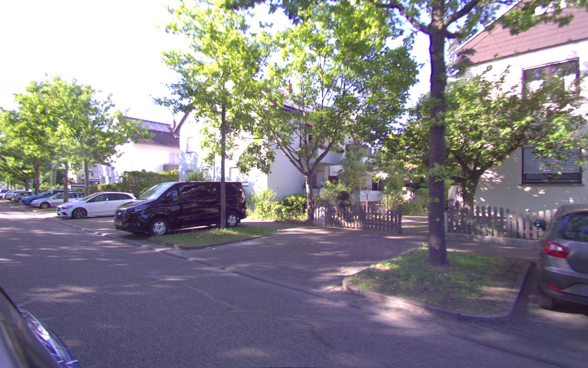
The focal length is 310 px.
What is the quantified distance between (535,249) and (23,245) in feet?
45.4

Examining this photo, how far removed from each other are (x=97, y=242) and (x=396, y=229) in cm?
1048

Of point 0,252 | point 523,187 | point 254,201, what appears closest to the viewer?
point 0,252

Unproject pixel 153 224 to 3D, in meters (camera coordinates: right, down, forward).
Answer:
(-4.57, 1.35, 10.30)

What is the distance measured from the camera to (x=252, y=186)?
66.0ft

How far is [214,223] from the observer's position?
1218 cm

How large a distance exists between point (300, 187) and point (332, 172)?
424 cm

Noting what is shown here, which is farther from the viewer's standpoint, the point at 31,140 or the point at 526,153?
the point at 31,140

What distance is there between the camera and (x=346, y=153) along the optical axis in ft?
86.0

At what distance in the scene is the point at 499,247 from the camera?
27.2 feet

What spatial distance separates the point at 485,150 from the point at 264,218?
9.88m

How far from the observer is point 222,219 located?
10.5 metres

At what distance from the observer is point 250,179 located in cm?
2028

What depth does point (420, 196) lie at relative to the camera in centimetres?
2411

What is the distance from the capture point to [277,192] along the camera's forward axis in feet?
65.1

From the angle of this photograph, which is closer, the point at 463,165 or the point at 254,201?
the point at 463,165

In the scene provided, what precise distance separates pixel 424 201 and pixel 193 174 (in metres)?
17.5

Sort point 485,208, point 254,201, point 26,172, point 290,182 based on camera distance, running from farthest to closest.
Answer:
1. point 26,172
2. point 290,182
3. point 254,201
4. point 485,208

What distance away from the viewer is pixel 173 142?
3852cm

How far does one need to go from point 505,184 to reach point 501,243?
3.47 m

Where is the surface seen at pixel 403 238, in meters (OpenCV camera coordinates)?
(3.63, 1.70, 9.73)

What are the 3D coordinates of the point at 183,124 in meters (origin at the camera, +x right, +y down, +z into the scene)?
(-9.12, -4.91, 26.35)

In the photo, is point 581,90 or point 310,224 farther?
point 310,224
